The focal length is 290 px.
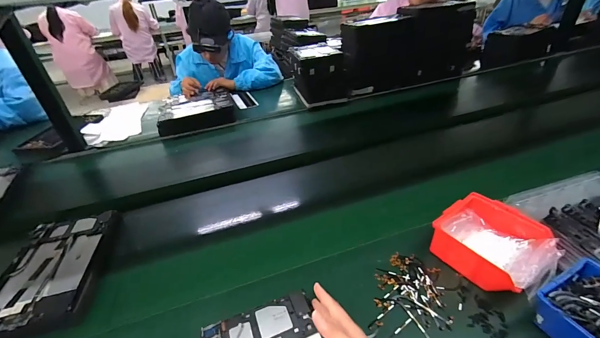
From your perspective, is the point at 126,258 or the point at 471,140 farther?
the point at 471,140

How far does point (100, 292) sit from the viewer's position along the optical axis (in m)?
0.466

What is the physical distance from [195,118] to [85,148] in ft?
1.158

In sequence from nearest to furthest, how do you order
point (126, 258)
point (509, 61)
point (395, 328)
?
point (395, 328), point (126, 258), point (509, 61)

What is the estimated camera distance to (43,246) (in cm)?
54.7

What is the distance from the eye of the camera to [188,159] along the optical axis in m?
1.081

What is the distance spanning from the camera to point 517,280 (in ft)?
1.260

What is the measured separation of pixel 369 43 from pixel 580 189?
2.476 feet

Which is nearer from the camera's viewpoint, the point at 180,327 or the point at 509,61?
the point at 180,327

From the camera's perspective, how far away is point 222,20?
113.6 cm

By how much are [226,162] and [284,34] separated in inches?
30.82

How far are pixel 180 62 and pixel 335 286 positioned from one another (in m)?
1.261

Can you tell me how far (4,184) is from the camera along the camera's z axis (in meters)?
0.753

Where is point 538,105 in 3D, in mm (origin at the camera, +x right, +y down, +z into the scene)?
(1046, -280, 1256)

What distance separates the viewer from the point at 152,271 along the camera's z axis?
485 millimetres

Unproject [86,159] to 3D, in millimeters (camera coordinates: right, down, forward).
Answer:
(-701, -33, 939)

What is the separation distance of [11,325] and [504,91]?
1.732 metres

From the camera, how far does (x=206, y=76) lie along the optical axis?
4.355ft

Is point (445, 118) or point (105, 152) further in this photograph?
point (445, 118)

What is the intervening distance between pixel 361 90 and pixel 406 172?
1.583 ft

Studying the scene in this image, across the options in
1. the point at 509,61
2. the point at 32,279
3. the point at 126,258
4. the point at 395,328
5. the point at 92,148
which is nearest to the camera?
the point at 395,328

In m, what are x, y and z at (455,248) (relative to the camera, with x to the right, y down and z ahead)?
(0.237, 0.121, 0.433)

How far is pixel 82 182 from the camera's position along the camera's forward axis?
956mm
